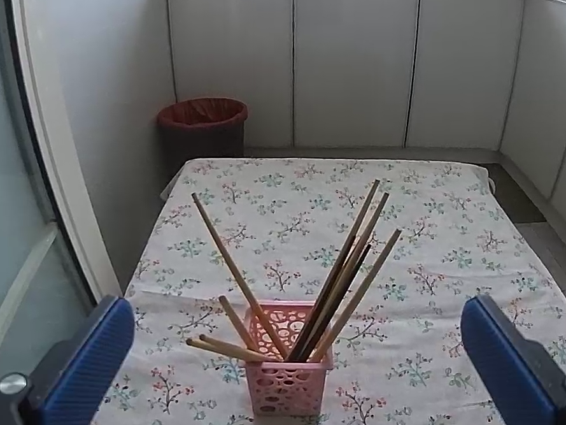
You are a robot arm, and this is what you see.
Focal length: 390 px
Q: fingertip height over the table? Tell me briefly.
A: To bring its tips level with the table, the hand must descend 27.4 cm.
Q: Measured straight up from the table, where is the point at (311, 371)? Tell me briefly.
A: The point at (311, 371) is 8.9 cm above the table.
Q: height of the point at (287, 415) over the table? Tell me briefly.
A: The point at (287, 415) is 0.0 cm above the table.
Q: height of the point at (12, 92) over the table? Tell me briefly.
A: The point at (12, 92) is 28.7 cm above the table.
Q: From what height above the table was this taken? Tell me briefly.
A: The camera is 37.3 cm above the table.
